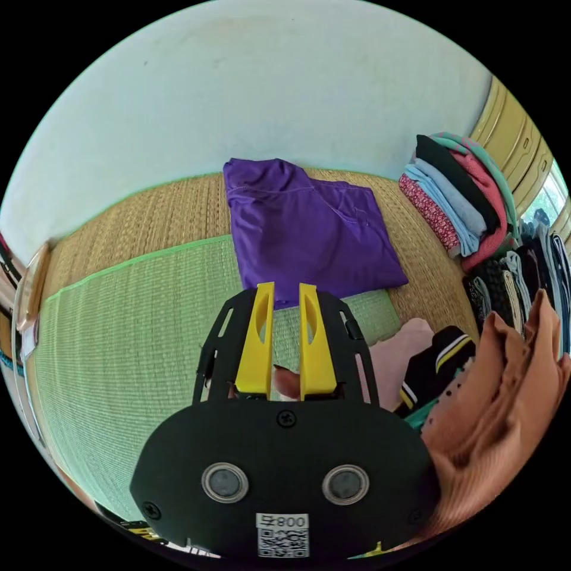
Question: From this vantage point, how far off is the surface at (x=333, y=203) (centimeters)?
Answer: That's 42.0 cm.

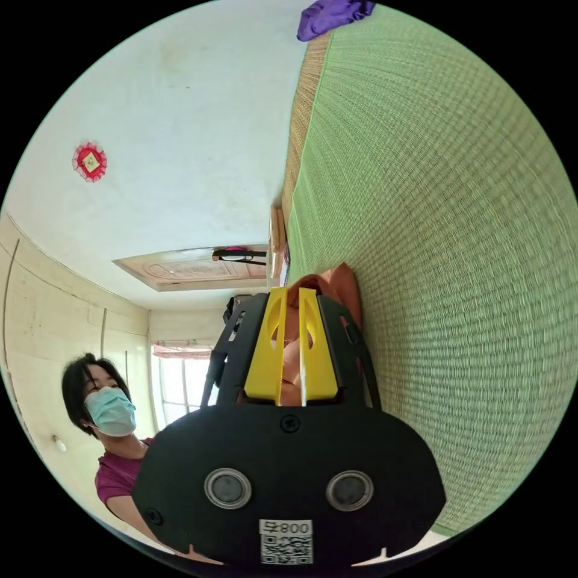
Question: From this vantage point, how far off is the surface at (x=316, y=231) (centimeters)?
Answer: That's 37.6 cm.

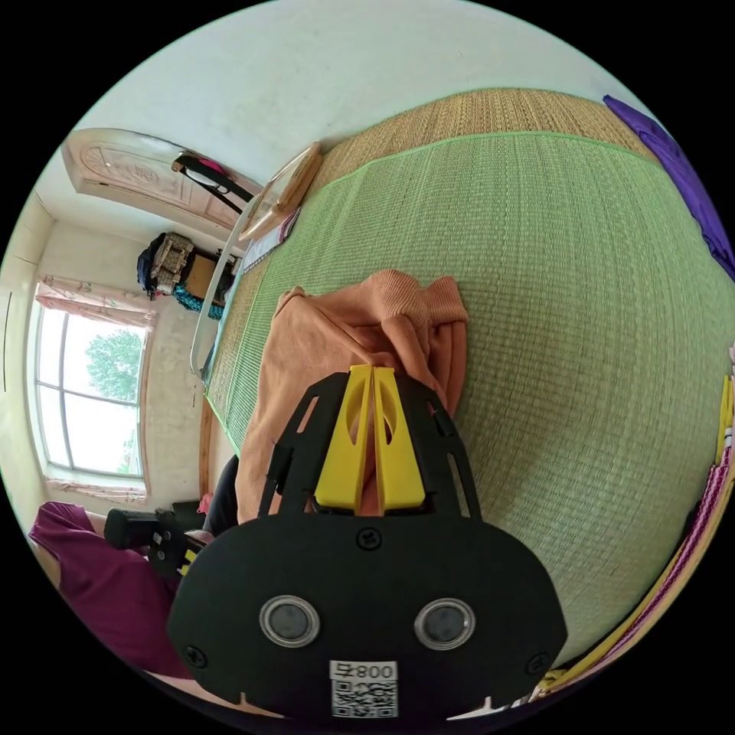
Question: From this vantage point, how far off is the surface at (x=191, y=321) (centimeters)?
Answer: That's 202.8 cm.

